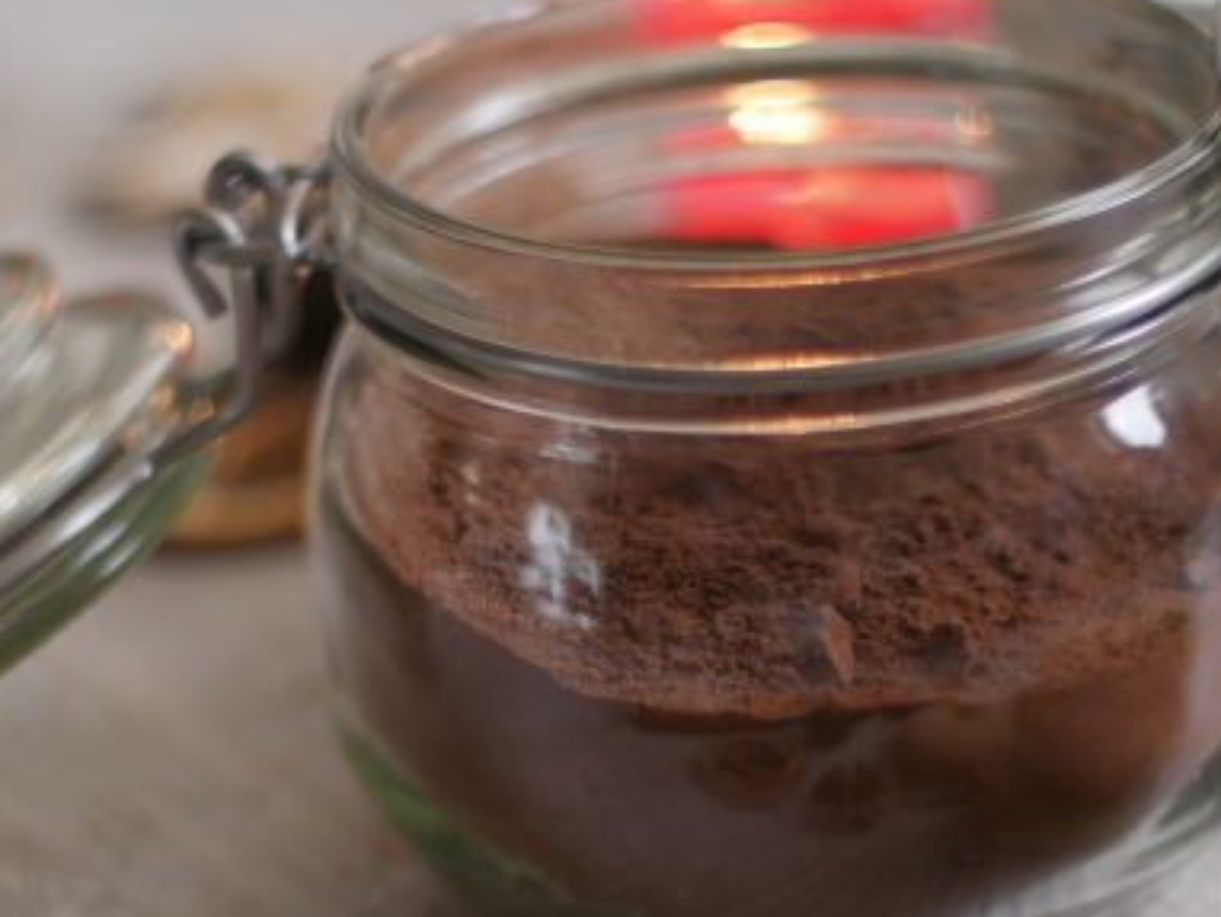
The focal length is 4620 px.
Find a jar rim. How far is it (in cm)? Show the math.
Pixel: (698, 263)
Edges: (334, 135), (1216, 110)
Span in pixels = √((1216 - 334)² + (135 - 110)²) = 882 px
Physical span ≈ 9.3 cm
Depth = focal length × physical span / span in pixels = 4620 × 9.3 / 882 = 48.7 cm
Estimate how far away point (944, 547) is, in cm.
47.4
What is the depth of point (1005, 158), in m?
0.535
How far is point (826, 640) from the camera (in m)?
0.472
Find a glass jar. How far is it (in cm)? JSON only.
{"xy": [803, 464], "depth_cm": 47.4}
